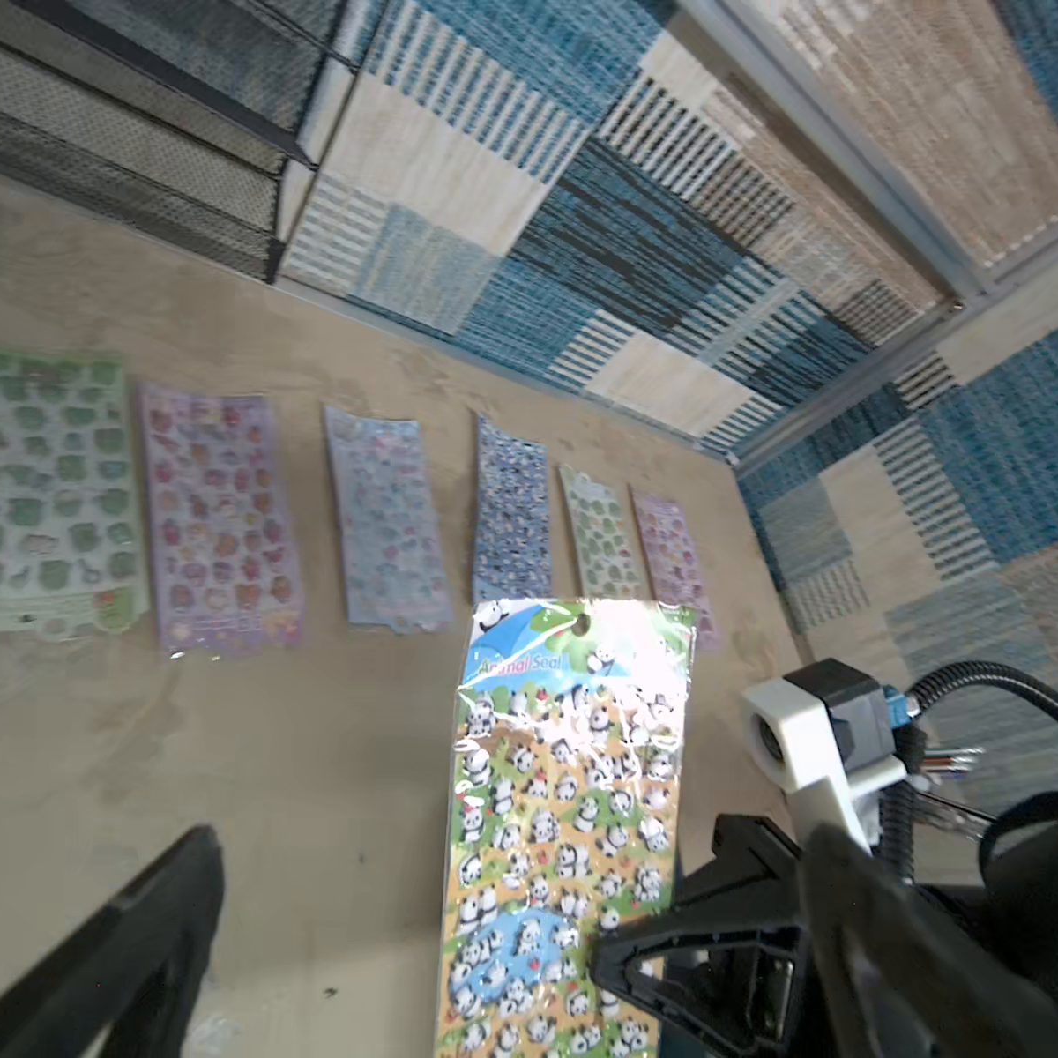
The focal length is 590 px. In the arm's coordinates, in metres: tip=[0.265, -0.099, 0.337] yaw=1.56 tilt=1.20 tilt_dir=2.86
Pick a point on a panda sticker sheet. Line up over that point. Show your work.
Panda sticker sheet: at (577, 674)
Spot straight below the gripper: (165, 945)
Gap right in the image ≈ 0.077 m
Gap up in the image ≈ 0.072 m
Image right, in the arm's axes = (cos(yaw), sin(yaw)) = (cos(1.56), sin(1.56)) = (0.011, 1.000)
Image up, in the arm's axes = (-sin(yaw), cos(yaw)) = (-1.000, 0.011)
Move = gap right × image right + gap up × image up = 0.077 × (0.011, 1.000) + 0.072 × (-1.000, 0.011) = (-0.071, 0.078) m
New position = tip + move = (0.265, -0.099) + (-0.071, 0.078) = (0.194, -0.021) m
Distance to move = √((-0.071)² + 0.078²) = 0.105 m
Lined up before the move (within 0.02 m)? 0.105 ≥ 0.02, so no
